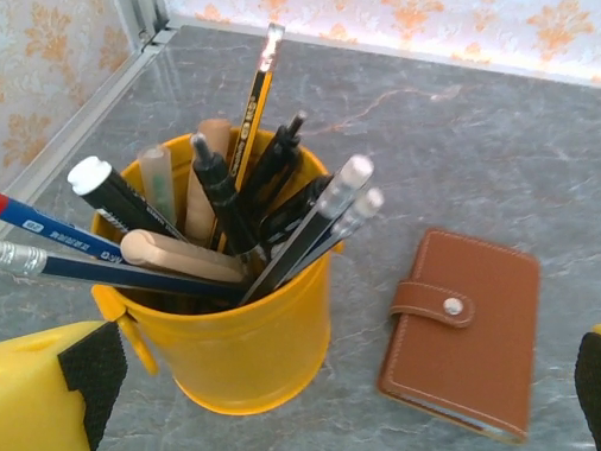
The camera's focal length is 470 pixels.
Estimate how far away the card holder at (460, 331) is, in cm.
25.2
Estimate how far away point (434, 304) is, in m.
0.258
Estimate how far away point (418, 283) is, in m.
0.271
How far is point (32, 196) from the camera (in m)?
0.330
